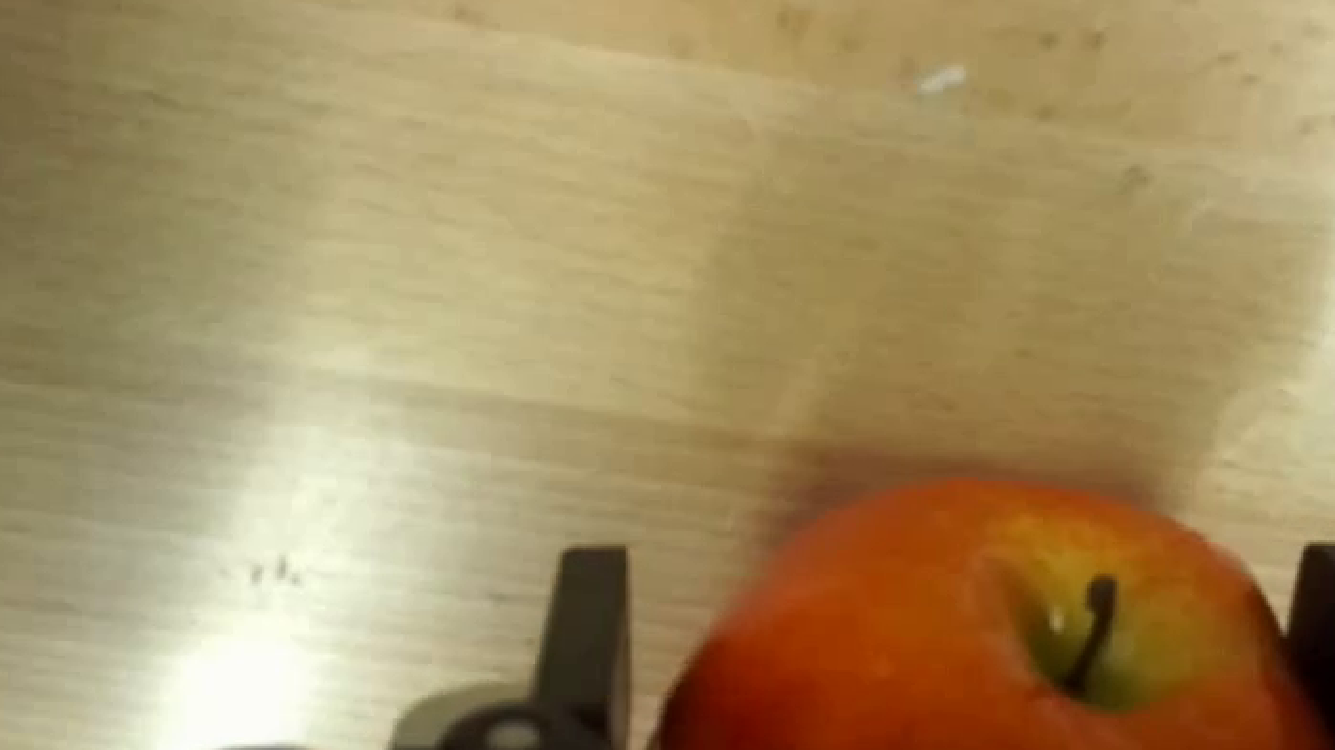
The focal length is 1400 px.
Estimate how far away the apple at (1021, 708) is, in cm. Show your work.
True size ≈ 6.7 cm
Endpoints: (662, 718), (1307, 701)
Size in pixels = √((1307 − 662)² + (718 − 701)²) = 645 px
Distance = focal length × true size / size in pixels = 1400 × 6.7 / 645 = 14.5 cm
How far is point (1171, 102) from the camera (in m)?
0.155
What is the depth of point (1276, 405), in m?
0.175
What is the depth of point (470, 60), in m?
0.155
